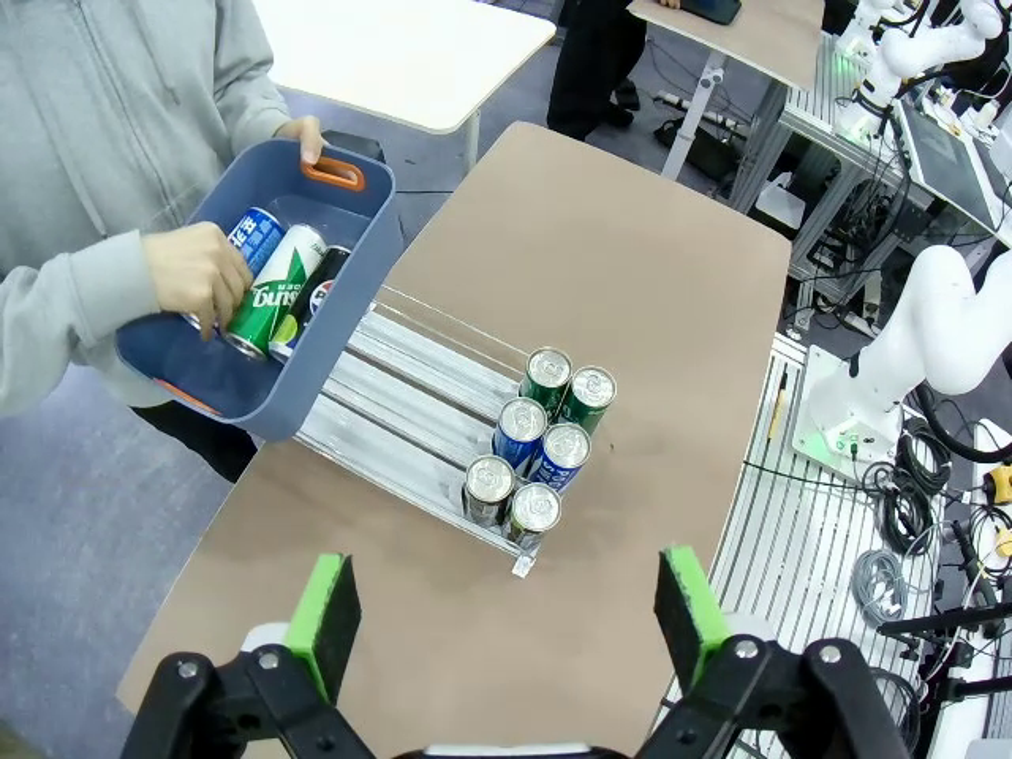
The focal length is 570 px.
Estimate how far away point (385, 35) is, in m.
1.176
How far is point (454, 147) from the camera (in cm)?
232.0
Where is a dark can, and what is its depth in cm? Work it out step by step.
Location: (549, 367)
Endpoints: (525, 375), (566, 387)
Span in pixels = √((566 − 525)² + (387 − 375)²) = 43 px
Actual span ≈ 4.7 cm
Depth = focal length × actual span / span in pixels = 570 × 4.7 / 43 = 62.3 cm
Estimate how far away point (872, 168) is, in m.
1.487
